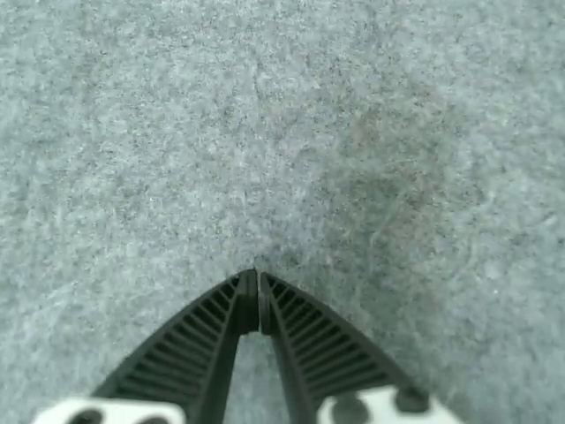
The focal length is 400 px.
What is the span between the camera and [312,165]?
0.17 metres

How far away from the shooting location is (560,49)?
195 mm

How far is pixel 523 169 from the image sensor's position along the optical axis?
6.90 inches

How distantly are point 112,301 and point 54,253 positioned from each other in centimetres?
3.0

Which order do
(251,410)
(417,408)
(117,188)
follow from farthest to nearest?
(117,188) → (251,410) → (417,408)

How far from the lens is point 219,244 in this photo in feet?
0.52

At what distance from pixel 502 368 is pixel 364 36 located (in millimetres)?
155

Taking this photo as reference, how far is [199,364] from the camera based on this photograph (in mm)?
90

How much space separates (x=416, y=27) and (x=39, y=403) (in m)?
0.22

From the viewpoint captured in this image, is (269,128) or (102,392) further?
(269,128)

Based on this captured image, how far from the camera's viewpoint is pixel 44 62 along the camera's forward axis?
0.18m

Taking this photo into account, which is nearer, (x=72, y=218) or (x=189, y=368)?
(x=189, y=368)

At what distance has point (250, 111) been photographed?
17.6 cm

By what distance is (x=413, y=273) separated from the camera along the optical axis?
0.524 feet

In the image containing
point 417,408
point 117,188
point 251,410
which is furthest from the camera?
point 117,188

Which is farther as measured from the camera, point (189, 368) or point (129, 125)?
point (129, 125)

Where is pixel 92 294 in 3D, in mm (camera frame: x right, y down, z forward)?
(-71, 31, 150)

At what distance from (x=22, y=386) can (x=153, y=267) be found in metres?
0.06

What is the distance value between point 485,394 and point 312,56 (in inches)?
6.19

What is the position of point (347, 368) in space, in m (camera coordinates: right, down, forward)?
(0.014, 0.034, 0.087)

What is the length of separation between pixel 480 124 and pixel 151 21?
6.23 inches

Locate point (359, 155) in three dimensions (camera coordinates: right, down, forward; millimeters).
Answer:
(34, -25, 173)

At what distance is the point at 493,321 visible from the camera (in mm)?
156
